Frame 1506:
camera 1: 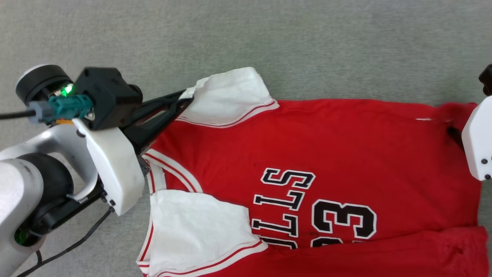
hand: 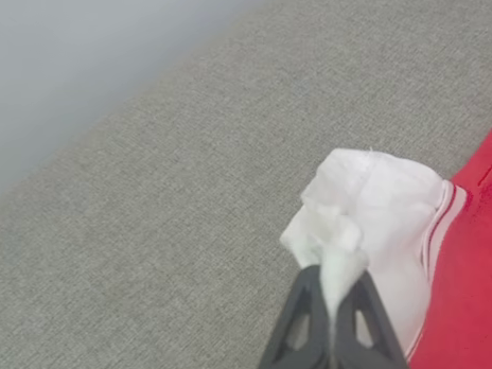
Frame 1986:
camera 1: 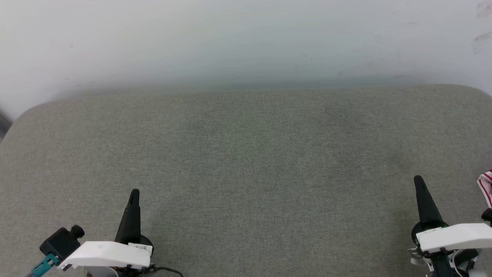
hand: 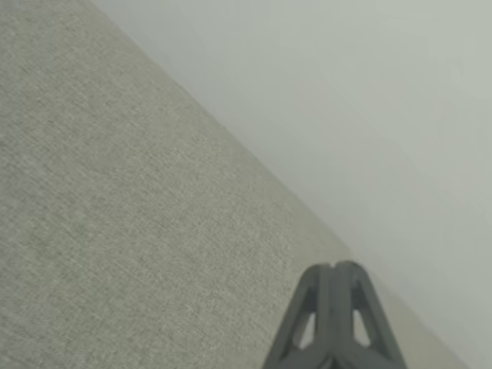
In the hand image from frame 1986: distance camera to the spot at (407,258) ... 67 centimetres
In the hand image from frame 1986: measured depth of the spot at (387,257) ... 67 centimetres
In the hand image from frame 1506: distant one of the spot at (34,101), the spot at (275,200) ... the spot at (34,101)
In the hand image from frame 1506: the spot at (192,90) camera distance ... 37 centimetres
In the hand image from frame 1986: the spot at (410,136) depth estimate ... 59 centimetres
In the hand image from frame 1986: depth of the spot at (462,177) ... 60 centimetres
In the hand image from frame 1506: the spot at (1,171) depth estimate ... 51 centimetres
